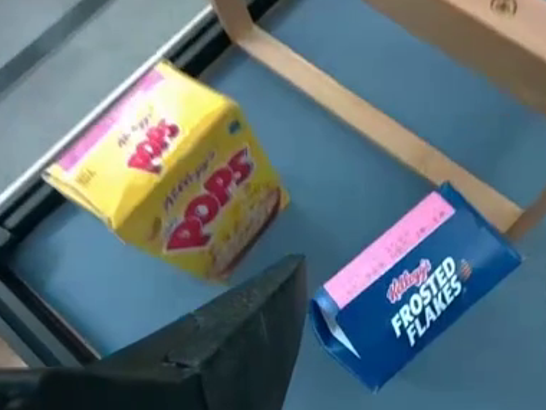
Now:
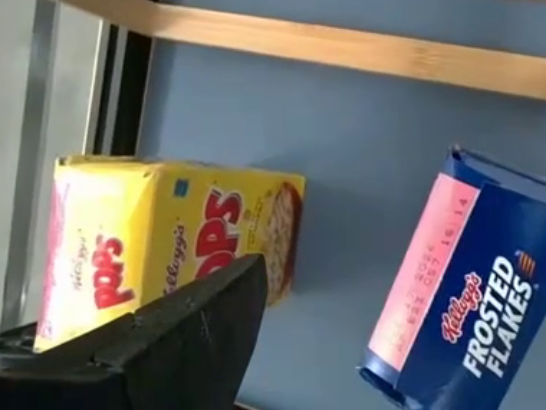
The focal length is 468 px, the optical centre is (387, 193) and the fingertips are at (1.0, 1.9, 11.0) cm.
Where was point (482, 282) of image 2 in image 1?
[430, 269]
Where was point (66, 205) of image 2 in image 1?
[153, 85]
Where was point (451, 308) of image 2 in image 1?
[401, 278]
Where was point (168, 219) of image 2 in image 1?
[213, 142]
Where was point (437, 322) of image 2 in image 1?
[387, 283]
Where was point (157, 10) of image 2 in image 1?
[250, 27]
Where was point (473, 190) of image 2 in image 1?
[451, 209]
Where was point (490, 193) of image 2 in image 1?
[462, 216]
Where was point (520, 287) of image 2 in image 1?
[454, 284]
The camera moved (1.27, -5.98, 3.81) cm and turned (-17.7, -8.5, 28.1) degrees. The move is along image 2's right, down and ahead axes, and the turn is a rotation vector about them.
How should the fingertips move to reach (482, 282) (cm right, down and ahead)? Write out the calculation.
Match in image 1: (430, 269)
Lens distortion: small
With the camera's turn undone = (430, 269) rotated by (17.7, 8.5, -28.1) degrees = (496, 81)
Parallax in y = 81 − 282 = -201 px
Pixels from centre = 81 − 193 = -112 px
Depth = (focal length × move down − pixels from centre × move ahead) ÷ parallax = (468 × (-5.98) − (-112) × 3.81) ÷ (-201) = (-2798.64 − (-426.72)) ÷ (-201) = -2371.92 ÷ (-201) = 11.8 cm
Right of the camera = (x − centre x) × depth ÷ focal length = (482 − 387) × 11.8 ÷ 468 = 2.4 cm
Down from the camera = (y − centre y) × depth ÷ focal length = (282 − 193) × 11.8 ÷ 468 = 2.2 cm
Offset = (right, down, depth) − fingertips = (2.4, 2.2, 11.8) − (1.0, 1.9, 11.0) = (1.4, 0.3, 0.8) cm
Is that point where the fingertips would close? maybe
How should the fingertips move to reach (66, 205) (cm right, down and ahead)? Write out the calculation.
Match in image 1: (153, 85)
Lens distortion: small
With the camera's turn undone = (153, 85) rotated by (17.7, 8.5, -28.1) degrees = (159, 51)
Parallax in y = 51 − 205 = -154 px
Pixels from centre = 51 − 193 = -142 px
Depth = (focal length × move down − pixels from centre × move ahead) ÷ parallax = (468 × (-5.98) − (-142) × 3.81) ÷ (-154) = (-2798.64 − (-541.02)) ÷ (-154) = -2257.62 ÷ (-154) = 14.7 cm
Right of the camera = (x − centre x) × depth ÷ focal length = (66 − 387) × 14.7 ÷ 468 = -10.1 cm
Down from the camera = (y − centre y) × depth ÷ focal length = (205 − 193) × 14.7 ÷ 468 = 0.4 cm
Offset = (right, down, depth) − fingertips = (-10.1, 0.4, 14.7) − (1.0, 1.9, 11.0) = (-11.1, -1.5, 3.7) cm
Is that point where the fingertips would close? no
